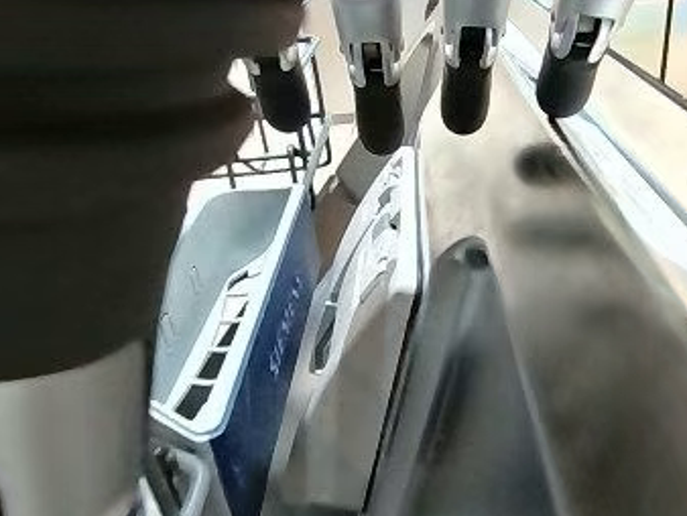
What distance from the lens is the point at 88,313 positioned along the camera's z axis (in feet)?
0.212

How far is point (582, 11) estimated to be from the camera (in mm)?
134

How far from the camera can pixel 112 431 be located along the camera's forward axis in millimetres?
73

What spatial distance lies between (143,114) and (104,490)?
44 mm

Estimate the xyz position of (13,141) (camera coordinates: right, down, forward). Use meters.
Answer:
(-0.026, -0.009, 0.053)

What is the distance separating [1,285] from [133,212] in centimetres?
1.3

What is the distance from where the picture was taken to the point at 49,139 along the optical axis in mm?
54

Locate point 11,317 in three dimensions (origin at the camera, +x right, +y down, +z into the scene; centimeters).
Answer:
(-3.1, 0.6, 6.1)

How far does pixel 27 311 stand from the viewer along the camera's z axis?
0.202 feet

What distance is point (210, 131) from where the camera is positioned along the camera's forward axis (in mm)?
62

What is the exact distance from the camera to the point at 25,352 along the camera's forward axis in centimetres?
6.4

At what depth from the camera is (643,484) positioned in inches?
5.32

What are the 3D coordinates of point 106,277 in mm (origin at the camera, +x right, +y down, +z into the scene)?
(-23, 2, 64)

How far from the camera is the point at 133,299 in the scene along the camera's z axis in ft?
0.221

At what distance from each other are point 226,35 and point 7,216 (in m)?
0.024
